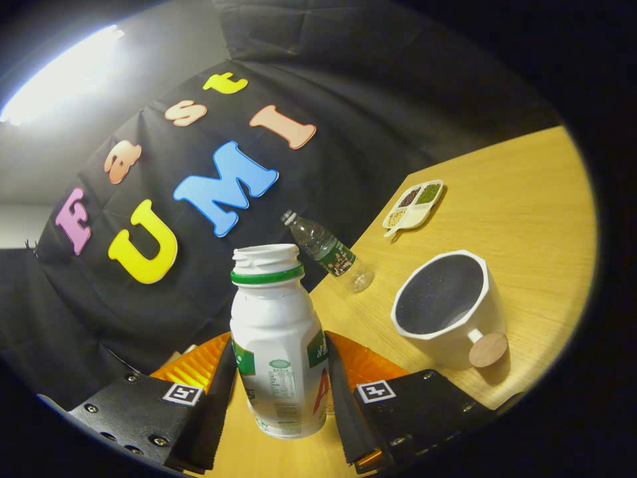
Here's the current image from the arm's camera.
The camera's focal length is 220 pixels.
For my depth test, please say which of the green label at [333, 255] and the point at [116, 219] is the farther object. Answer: the point at [116, 219]
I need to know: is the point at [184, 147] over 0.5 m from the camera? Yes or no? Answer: yes
